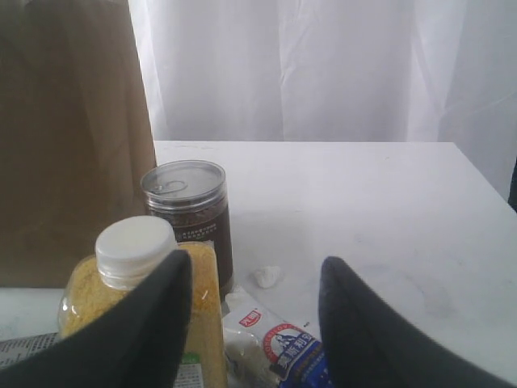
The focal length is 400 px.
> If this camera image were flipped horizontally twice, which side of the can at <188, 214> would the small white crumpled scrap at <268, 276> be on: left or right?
right
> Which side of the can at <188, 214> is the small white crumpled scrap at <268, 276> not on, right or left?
left
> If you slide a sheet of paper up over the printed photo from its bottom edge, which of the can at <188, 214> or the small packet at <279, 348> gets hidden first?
the small packet
